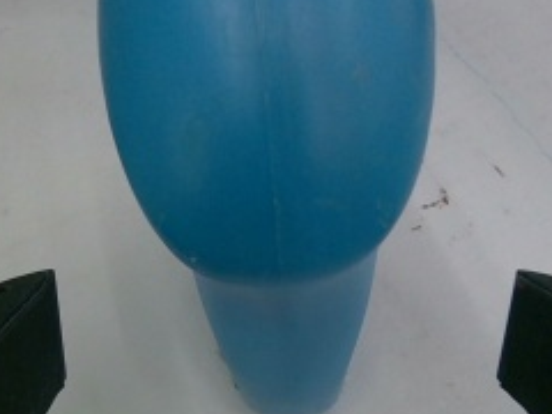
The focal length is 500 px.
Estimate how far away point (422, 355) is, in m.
0.205
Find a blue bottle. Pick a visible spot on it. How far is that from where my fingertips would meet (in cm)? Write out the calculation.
Where the fingertips would meet: pixel (273, 293), depth ≈ 11.2 cm
Blue bottle: pixel (270, 81), depth ≈ 6.3 cm
Forward = object depth - fingertip depth = 6.3 - 11.2 = -4.9 cm
Right of the fingertips ≈ -0.4 cm
Down from the fingertips ≈ -3.0 cm
Total distance = √(forward² + right² + down²) = √((-4.9)² + (-0.4)² + (-3.0)²) = 5.8 cm
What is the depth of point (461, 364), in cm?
20.2
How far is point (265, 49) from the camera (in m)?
0.062
